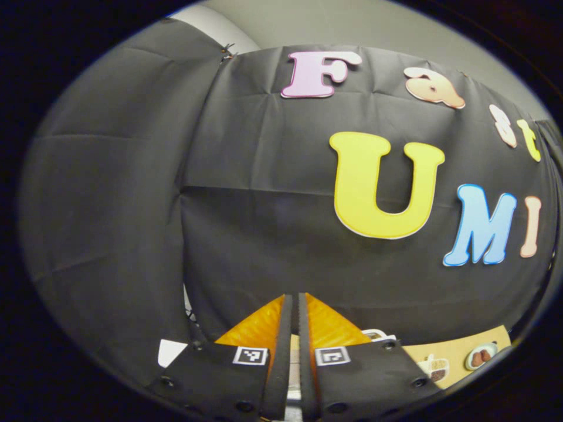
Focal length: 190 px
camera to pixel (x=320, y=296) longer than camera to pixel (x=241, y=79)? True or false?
false
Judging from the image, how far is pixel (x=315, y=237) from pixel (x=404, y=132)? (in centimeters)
Approximately 48.1 cm.
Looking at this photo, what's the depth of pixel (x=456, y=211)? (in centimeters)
Around 40.0 cm.
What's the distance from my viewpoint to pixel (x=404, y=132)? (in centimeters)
45.0 cm, roughly.
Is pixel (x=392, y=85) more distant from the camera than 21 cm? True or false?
true
